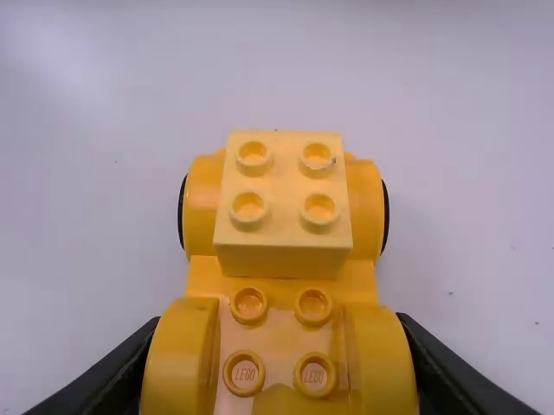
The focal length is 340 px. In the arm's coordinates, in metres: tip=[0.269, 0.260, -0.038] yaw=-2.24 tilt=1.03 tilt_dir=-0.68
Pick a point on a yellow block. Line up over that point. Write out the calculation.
Yellow block: at (283, 226)
Going straight down, the gripper lands at: (280, 335)
Gap right in the image: about 0.000 m
Gap up in the image: about 0.018 m
Image right, in the arm's axes = (cos(yaw), sin(yaw)) = (cos(-2.24), sin(-2.24)) = (-0.620, -0.784)
Image up, in the arm's axes = (-sin(yaw), cos(yaw)) = (0.784, -0.620)
Move = gap right * image right + gap up * image up = 0.000 * (-0.620, -0.784) + 0.018 * (0.784, -0.620) = (0.014, -0.011) m
Goal = tip + move = (0.269, 0.260) + (0.014, -0.011) = (0.283, 0.249) m
Length of the move = sqrt(0.014^2 + (-0.011)^2) = 0.018 m
Lined up already (within 0.02 m)? 0.018 < 0.02, so yes
